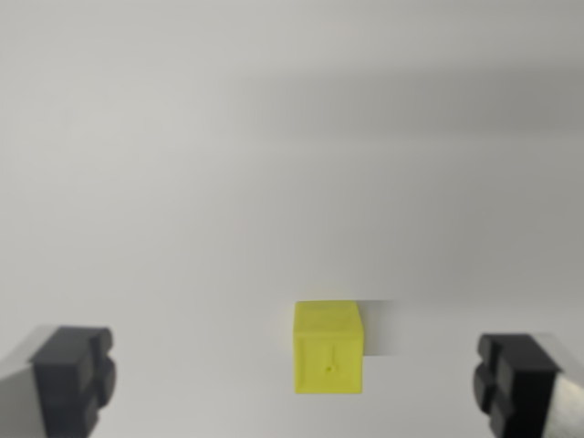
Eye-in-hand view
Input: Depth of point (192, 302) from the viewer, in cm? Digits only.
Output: 40.4
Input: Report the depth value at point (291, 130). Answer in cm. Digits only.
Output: 36.1
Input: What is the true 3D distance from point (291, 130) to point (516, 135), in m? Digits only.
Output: 0.174
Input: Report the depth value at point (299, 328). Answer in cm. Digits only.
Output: 35.9
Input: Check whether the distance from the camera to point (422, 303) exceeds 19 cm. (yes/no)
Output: Yes
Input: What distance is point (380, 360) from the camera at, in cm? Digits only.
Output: 41.5
